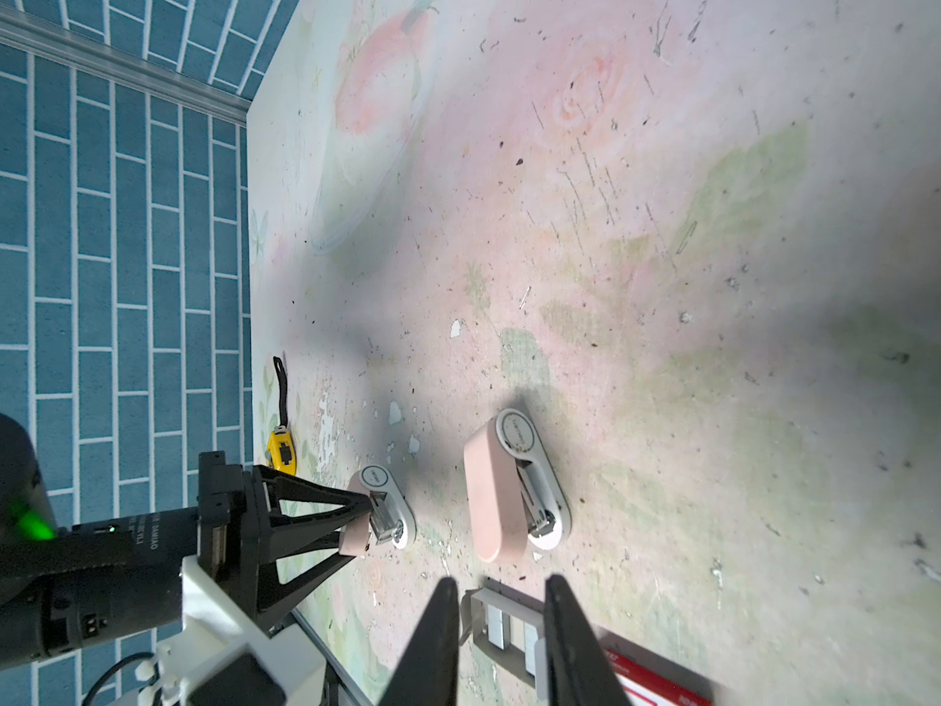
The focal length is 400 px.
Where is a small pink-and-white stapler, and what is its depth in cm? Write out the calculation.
Position in the image: (519, 506)
Endpoints: (468, 500), (553, 470)
Apparent span = √((553 − 468)² + (500 − 470)²) = 90 px
Actual span ≈ 4.4 cm
Distance = focal length × actual span / apparent span = 400 × 4.4 / 90 = 19.6 cm
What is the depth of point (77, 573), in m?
0.17
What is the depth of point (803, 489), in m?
0.13
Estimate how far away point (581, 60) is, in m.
0.19
